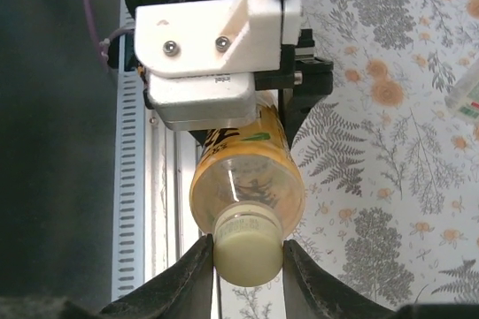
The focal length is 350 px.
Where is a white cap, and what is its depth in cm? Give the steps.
Position in the image: (248, 232)
Opposite edges: (247, 204), (247, 286)
Size in pixels = 286 − 204 = 82 px
Physical size ≈ 3.4 cm
Depth = focal length × physical size ÷ size in pixels = 350 × 3.4 ÷ 82 = 14.5 cm
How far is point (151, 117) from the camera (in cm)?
49.5
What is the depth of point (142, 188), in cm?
46.3
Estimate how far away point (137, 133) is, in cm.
48.7
